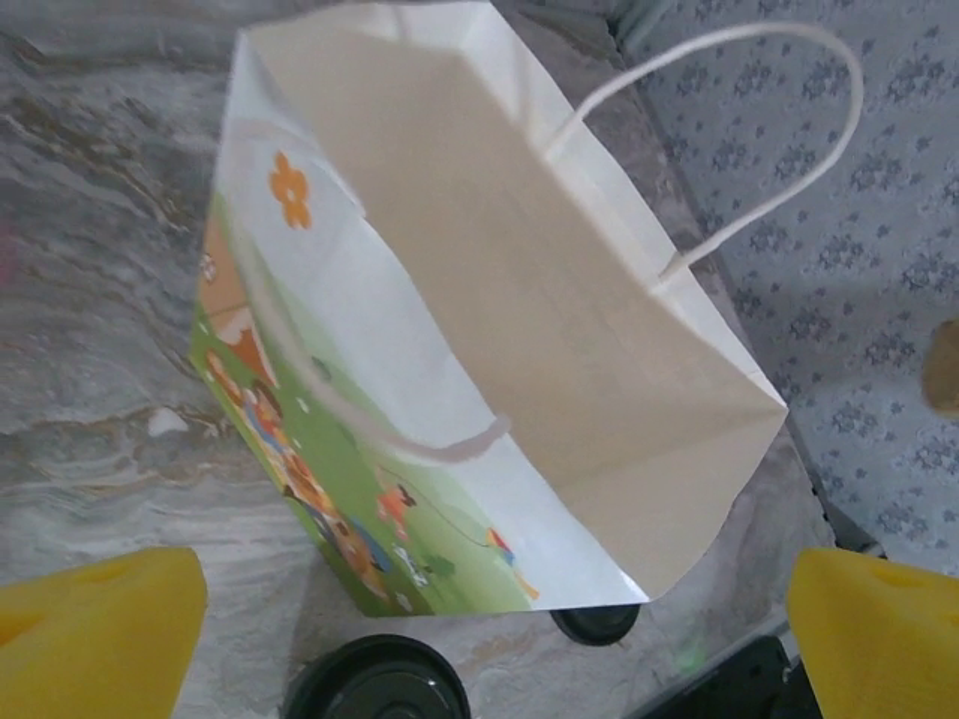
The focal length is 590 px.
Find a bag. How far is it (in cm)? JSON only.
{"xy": [460, 418], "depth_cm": 17.9}
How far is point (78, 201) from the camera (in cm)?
39.2
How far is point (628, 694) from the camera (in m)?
0.449
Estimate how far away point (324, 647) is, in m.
0.366
